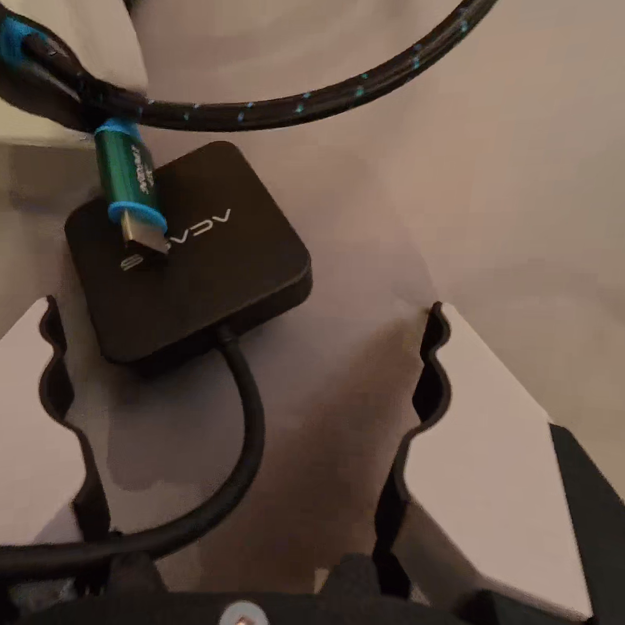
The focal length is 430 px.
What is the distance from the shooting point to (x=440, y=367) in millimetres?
103

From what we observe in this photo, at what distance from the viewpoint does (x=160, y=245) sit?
113 mm

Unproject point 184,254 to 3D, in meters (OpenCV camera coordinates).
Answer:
(-0.038, -0.016, 0.117)

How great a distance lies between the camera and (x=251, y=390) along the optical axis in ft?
0.349

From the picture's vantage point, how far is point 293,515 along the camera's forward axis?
5.55 inches

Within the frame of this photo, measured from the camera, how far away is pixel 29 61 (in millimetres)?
115

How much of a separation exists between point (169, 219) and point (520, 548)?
0.360 feet

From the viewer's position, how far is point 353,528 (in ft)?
0.473

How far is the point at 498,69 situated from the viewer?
169 mm

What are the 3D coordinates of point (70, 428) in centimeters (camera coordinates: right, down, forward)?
(-4.6, 2.2, 7.3)

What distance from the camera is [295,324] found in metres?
0.148

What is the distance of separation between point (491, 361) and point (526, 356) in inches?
2.41

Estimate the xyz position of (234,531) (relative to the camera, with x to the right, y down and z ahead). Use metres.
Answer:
(-0.028, 0.074, 0.137)

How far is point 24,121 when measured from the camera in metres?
0.105
